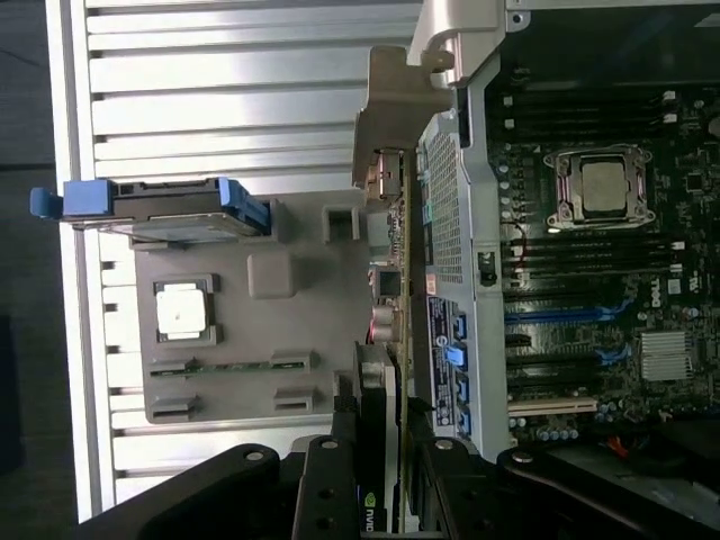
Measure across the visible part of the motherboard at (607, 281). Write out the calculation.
Real size ~ 30.6 cm
Opposite edges: (602, 91), (611, 424)
Size in the image = sqrt((611 - 602)**2 + (424 - 91)**2) = 333 px
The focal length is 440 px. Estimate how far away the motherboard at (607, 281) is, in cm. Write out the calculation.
Depth = focal length * real size / size in the image = 440 * 30.6 / 333 = 40.4 cm
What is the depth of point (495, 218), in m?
0.26
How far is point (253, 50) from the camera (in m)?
0.42
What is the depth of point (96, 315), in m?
0.42
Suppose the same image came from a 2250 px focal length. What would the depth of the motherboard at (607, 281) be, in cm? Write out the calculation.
Depth = focal length * real size / size in the image = 2250 * 30.6 / 333 = 206.8 cm
